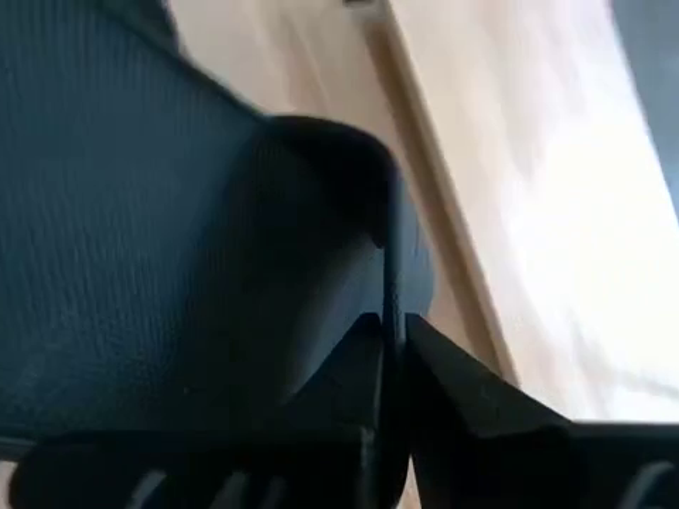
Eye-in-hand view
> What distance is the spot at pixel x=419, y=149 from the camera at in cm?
32.2
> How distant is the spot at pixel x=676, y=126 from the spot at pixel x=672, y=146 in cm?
9.8
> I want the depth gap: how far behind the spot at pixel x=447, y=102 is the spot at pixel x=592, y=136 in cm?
4.9
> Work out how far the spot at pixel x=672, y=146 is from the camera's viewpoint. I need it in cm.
187.3
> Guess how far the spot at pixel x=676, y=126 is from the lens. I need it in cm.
189.3
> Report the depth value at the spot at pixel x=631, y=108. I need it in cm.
34.9
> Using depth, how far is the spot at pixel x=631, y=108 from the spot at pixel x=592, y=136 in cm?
5.4
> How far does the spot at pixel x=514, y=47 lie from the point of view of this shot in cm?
30.6
